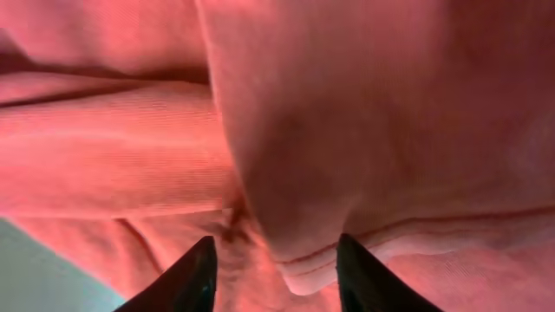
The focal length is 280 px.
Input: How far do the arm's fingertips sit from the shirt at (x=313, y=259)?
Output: Roughly 0.026 m.
